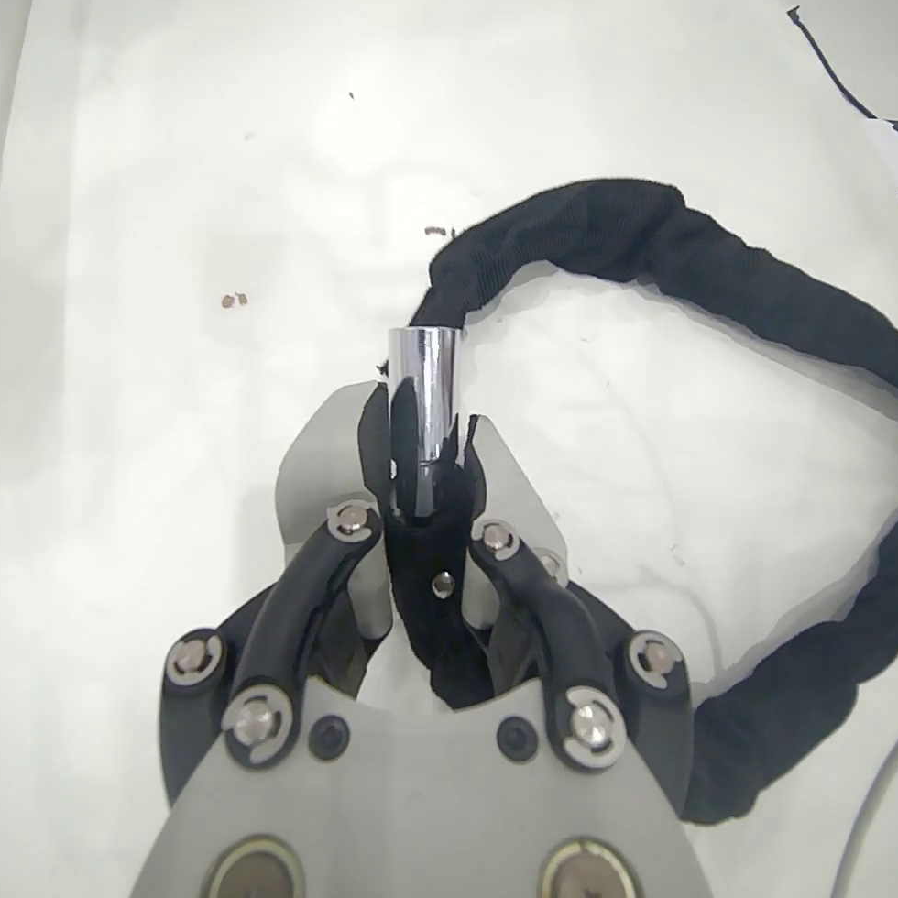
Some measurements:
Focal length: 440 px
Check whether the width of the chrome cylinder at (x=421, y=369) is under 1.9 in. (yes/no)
Yes.

